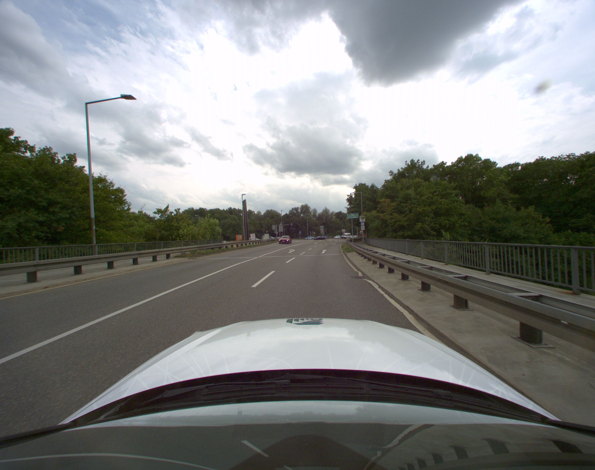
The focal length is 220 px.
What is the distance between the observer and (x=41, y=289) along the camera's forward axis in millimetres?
6241

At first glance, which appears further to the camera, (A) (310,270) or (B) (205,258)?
(B) (205,258)

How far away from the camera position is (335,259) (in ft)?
48.4

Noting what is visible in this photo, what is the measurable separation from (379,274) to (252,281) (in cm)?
450

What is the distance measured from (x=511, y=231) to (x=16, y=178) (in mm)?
41922

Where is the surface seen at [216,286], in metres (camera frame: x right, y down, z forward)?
(-2.51, 1.54, 6.54)

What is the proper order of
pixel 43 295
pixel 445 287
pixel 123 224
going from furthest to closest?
pixel 123 224 → pixel 43 295 → pixel 445 287

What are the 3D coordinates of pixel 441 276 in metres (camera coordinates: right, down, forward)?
(2.66, 0.81, 4.25)

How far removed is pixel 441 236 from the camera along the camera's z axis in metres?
25.3

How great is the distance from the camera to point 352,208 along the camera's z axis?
158 feet

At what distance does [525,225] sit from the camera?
30.1 m

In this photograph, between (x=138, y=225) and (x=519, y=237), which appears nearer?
(x=138, y=225)

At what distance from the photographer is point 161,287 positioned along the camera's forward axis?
6403 millimetres

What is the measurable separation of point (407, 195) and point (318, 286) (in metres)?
28.4

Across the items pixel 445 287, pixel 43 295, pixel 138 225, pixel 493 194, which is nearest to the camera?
pixel 445 287

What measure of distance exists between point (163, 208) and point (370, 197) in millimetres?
31555

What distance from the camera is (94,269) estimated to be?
9493 mm

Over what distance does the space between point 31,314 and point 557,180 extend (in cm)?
6505

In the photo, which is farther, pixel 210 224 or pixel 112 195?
pixel 210 224

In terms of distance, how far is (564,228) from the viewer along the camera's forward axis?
36265 mm

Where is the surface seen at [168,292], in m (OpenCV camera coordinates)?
(-3.51, 1.54, 5.85)

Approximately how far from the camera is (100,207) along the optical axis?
48.5ft

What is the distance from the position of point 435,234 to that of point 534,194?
3181 centimetres
